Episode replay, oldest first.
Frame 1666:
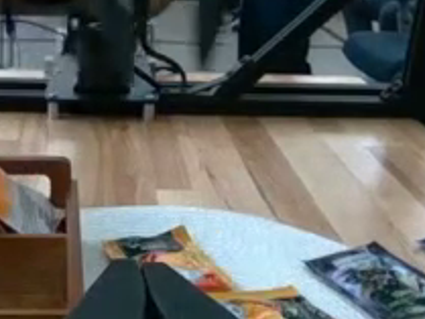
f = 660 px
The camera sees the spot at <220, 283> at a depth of 422 mm.
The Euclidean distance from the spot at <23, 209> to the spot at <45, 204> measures 26 mm.
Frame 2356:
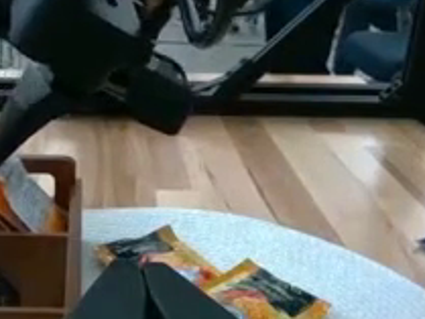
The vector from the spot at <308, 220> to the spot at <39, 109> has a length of 262 mm.
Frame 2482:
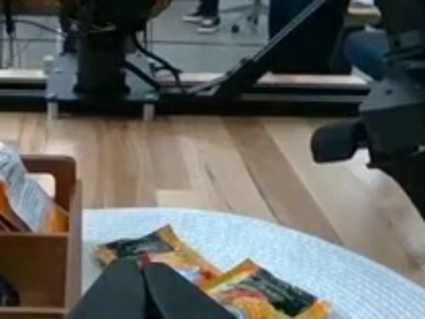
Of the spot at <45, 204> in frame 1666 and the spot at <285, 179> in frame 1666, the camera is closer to the spot at <45, 204> in frame 1666.
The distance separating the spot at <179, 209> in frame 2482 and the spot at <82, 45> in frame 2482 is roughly 277 mm.
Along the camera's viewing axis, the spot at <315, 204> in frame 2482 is 553 mm out.
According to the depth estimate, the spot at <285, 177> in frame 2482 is 603 mm from the camera.
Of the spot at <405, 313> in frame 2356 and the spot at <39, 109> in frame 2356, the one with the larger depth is the spot at <405, 313> in frame 2356.
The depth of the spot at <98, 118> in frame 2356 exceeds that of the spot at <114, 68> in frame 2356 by 425 mm.
